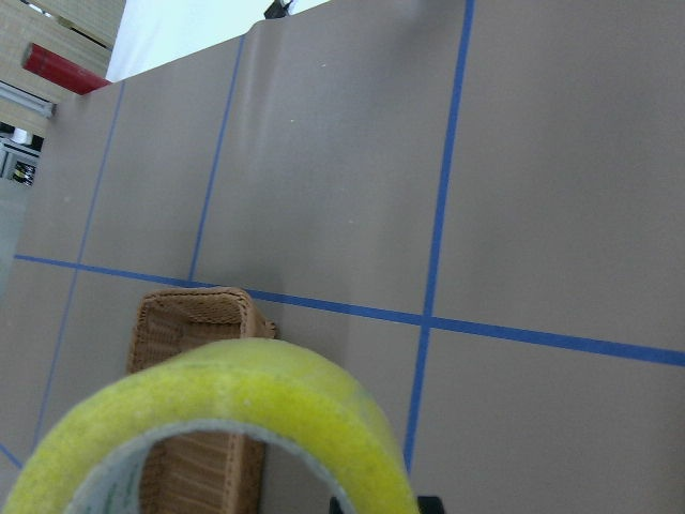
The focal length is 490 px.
With the spot at pixel <272, 387> as zero, what's the depth of the spot at pixel <576, 383>?
Answer:
10.8 inches farther.
With the spot at pixel <341, 333> as zero, what's the depth of the spot at pixel <365, 21>?
Answer:
3.5 inches farther.
With the spot at pixel <598, 334> as zero, what's the depth of the spot at pixel <431, 94>?
Answer:
6.0 inches farther.
Based on this photo, what's the distance between the spot at pixel <598, 334> and the spot at pixel <431, 94>?
Answer:
I'd say 11.6 inches.
How much distance lies between the spot at pixel <272, 387> and the spot at pixel <365, 21>, point to point?
Answer:
I get 24.0 inches.
